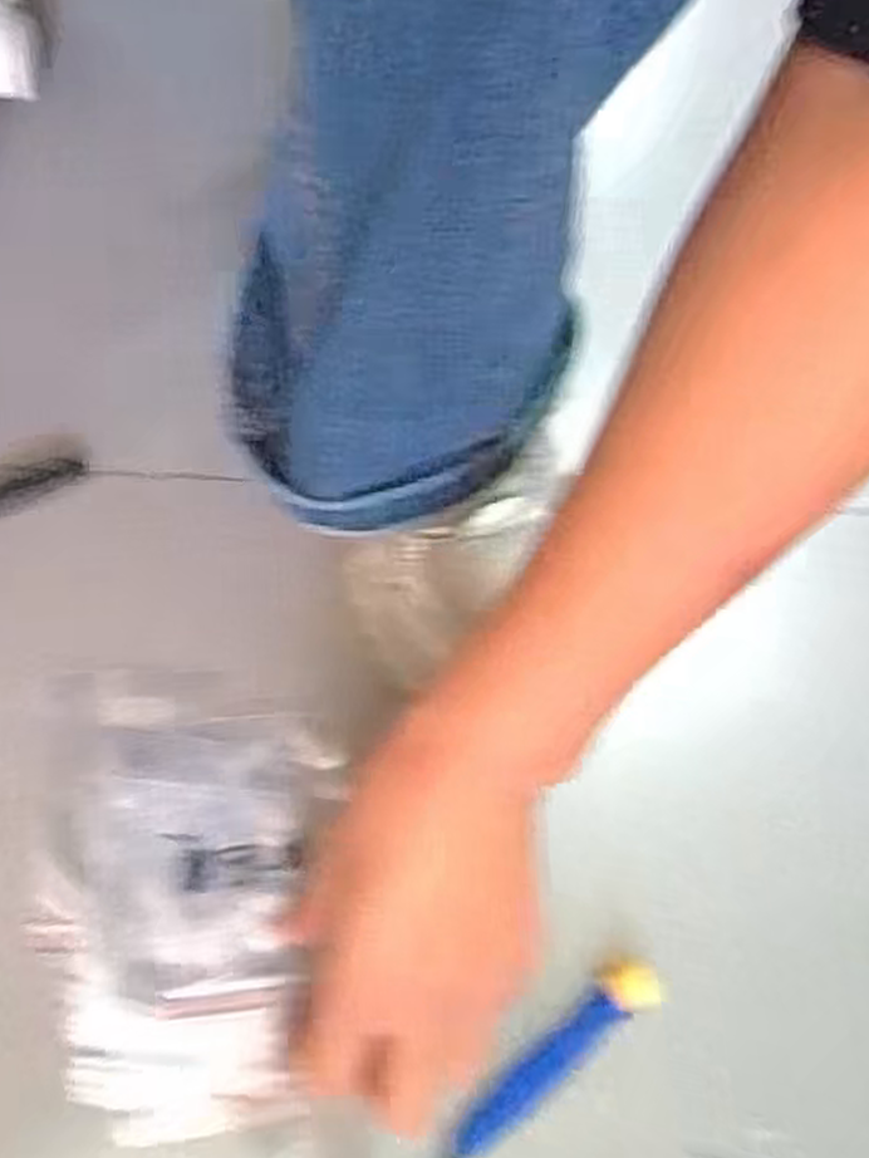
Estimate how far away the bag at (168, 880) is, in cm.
36.4
